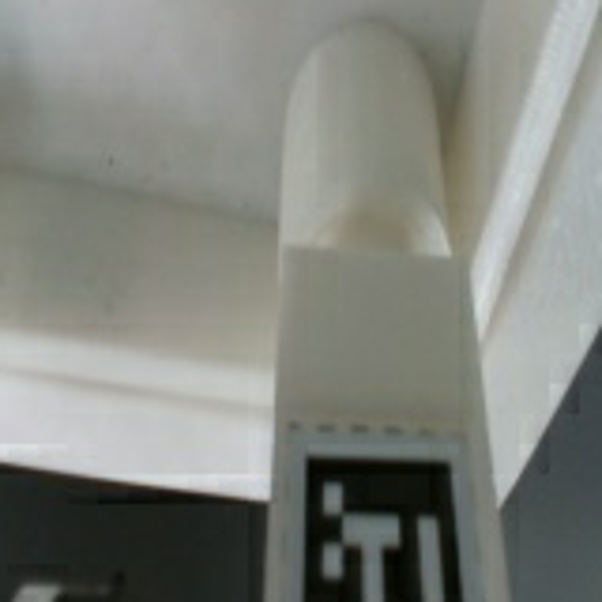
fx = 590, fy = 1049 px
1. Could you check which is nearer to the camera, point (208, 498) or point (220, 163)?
Point (220, 163) sits closer.
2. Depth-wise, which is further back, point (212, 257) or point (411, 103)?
Point (212, 257) is deeper.
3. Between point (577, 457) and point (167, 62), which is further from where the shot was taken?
Point (577, 457) is the more distant one.
